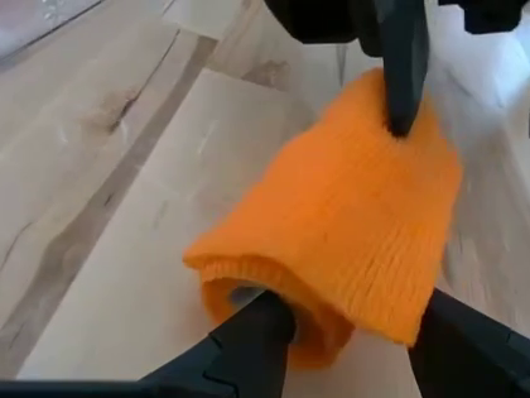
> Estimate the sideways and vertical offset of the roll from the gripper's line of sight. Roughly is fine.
0 centimeters to the left and 2 centimeters up
